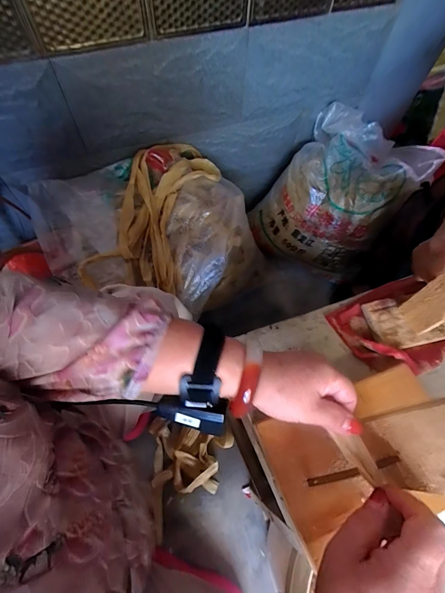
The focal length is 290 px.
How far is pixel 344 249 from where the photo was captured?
84.4 centimetres

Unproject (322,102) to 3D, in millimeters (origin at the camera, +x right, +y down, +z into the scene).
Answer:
(297, -580, 854)

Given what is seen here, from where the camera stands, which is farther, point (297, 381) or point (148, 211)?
point (148, 211)

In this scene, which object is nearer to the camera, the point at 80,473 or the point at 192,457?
the point at 80,473

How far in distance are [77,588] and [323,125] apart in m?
1.042

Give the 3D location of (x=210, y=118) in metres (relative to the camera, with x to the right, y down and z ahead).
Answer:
(-0.030, -0.457, 0.728)

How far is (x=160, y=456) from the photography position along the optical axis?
71.3 cm

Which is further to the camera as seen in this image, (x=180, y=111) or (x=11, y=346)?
(x=180, y=111)

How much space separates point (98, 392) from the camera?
10.02 inches

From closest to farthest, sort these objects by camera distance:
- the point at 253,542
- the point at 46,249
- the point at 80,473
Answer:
1. the point at 80,473
2. the point at 46,249
3. the point at 253,542

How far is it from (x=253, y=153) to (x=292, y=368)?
2.666 ft

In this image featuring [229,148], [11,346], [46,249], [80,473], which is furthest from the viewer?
[229,148]

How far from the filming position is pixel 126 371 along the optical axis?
0.242 meters

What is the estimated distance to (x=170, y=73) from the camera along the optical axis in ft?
2.001

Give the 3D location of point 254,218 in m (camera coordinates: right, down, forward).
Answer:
(0.102, -0.252, 0.934)

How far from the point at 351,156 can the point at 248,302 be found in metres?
0.514

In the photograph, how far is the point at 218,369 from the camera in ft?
0.823

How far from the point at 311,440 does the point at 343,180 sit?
690 mm

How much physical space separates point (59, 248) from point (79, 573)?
0.544m

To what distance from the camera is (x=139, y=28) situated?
546 millimetres

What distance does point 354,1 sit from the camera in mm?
677

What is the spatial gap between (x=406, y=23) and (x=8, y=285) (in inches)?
44.13

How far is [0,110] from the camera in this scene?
53.0cm
